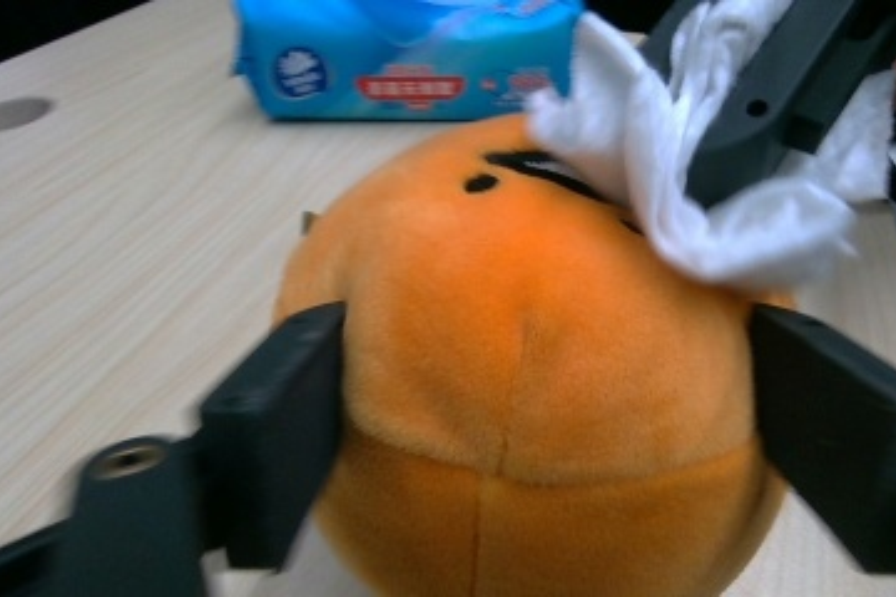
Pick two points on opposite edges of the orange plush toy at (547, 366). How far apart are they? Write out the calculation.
Real size ≈ 6.1 cm
Edges: (348, 402), (745, 331)
Size in pixels = sqrt((745 - 348)^2 + (402 - 331)^2) = 403 px
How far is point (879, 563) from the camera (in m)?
0.066
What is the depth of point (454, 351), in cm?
7.4
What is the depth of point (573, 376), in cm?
7.2
